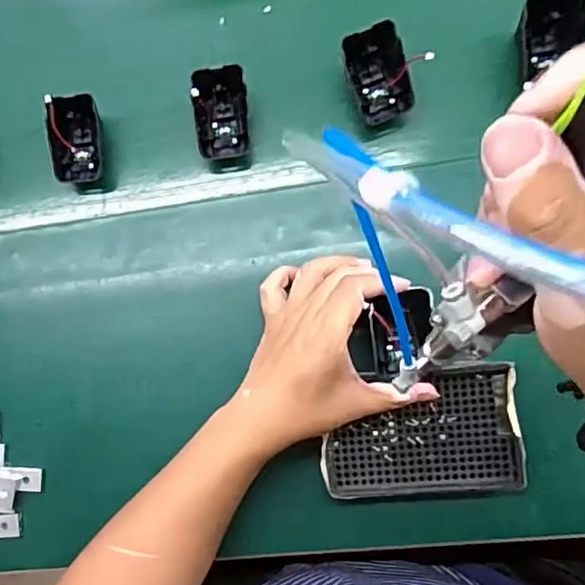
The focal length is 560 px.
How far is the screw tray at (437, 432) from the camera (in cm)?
42.8
